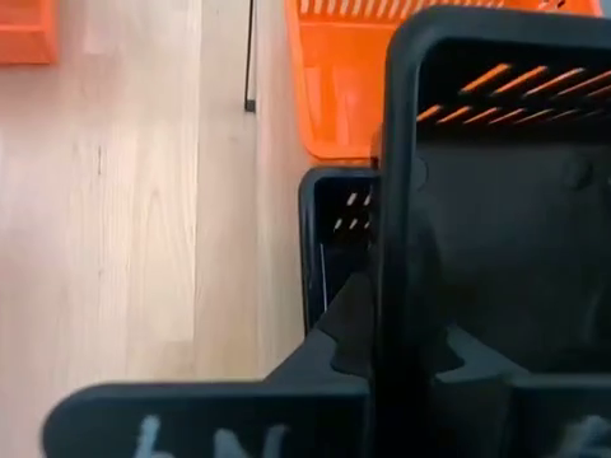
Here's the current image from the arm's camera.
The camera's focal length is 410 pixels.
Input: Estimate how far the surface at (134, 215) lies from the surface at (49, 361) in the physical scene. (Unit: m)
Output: 0.105 meters
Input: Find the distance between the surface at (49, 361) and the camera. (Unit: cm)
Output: 26.1 centimeters
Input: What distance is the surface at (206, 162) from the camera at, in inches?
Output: 12.8 inches
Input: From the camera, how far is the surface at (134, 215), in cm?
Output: 30.1 centimeters
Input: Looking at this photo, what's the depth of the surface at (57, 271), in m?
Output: 0.280 meters
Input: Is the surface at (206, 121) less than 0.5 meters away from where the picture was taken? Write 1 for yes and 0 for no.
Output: 1
